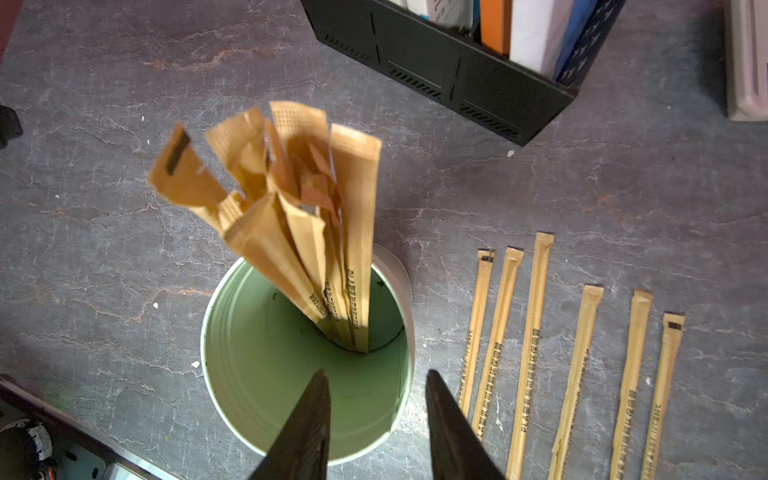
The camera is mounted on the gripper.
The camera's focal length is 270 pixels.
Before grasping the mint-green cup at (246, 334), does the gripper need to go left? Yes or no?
Yes
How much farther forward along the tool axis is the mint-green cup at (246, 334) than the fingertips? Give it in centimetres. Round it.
6
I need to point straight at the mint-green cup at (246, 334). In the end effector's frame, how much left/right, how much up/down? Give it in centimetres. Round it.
left: 8, then down: 4
